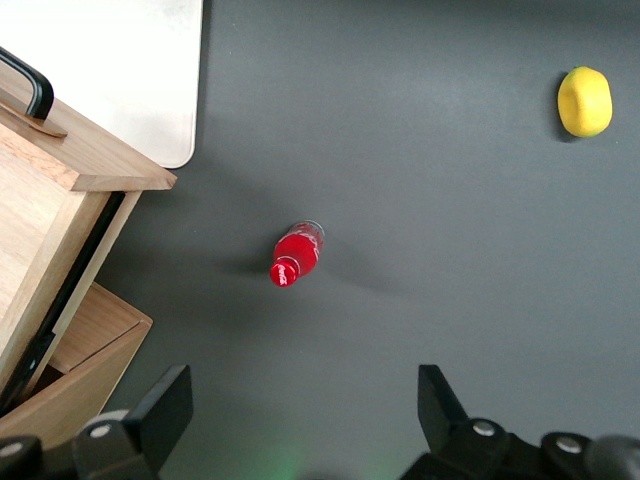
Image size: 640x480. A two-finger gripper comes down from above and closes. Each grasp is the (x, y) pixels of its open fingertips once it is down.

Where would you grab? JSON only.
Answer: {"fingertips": [[549, 124], [617, 85]]}

